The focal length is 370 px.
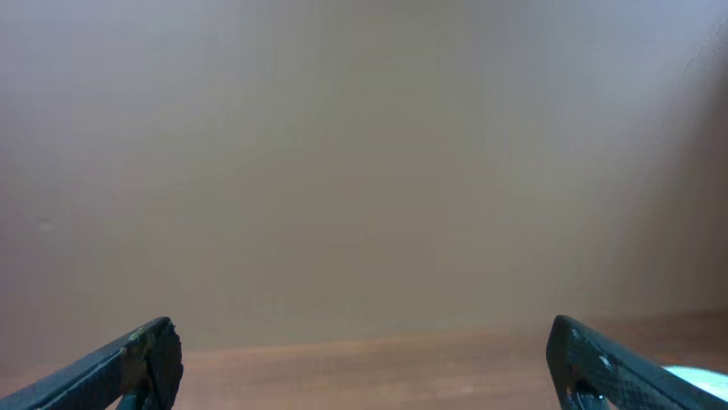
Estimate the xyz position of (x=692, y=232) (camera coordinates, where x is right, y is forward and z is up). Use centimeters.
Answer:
(69.5, 77.5, -5.7)

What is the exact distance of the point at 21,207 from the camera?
54.0 cm

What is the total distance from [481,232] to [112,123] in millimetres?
628

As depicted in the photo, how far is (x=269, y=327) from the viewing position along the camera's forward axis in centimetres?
63.8

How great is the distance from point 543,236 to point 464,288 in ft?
0.60

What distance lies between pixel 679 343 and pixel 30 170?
3.696 feet

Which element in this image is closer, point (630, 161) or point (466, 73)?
point (466, 73)

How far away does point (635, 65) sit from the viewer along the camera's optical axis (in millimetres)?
664

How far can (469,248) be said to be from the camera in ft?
2.25

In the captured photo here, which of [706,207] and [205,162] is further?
[706,207]

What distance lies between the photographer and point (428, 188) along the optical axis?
25.51 inches

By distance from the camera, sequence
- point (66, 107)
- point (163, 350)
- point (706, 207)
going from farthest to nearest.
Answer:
point (706, 207) > point (66, 107) > point (163, 350)

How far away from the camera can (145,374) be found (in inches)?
3.18

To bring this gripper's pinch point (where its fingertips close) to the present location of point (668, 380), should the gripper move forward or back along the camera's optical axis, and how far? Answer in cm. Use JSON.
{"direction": "back", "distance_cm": 3.2}

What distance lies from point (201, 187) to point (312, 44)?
279mm

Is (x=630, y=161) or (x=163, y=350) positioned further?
(x=630, y=161)

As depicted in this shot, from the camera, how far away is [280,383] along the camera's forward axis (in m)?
0.55

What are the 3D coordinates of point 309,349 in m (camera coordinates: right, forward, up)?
(-0.097, 0.647, -0.251)

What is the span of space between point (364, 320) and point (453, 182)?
0.963 feet

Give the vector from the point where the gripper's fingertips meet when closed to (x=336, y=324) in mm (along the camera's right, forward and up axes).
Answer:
(-50, 563, -177)

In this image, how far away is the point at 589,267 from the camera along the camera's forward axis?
2.428 ft

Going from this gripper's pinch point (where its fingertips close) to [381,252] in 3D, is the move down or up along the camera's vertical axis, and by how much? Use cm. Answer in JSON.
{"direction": "down", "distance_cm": 4.8}

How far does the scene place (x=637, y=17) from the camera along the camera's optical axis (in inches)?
25.41

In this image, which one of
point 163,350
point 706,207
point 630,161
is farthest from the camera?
point 706,207

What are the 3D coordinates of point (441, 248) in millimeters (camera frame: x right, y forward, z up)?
(140, 674, -78)

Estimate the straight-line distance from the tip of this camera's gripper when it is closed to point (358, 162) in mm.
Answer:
533

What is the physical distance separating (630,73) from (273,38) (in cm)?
63.3
